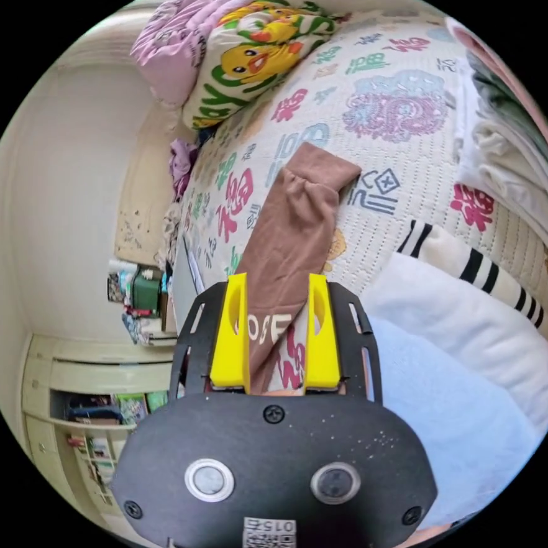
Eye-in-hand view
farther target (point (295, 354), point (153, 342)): Point (153, 342)
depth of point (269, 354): 27 centimeters
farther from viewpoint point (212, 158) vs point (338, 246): Point (212, 158)
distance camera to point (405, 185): 14 centimeters
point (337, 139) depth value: 21 centimeters
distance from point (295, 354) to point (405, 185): 25 centimeters
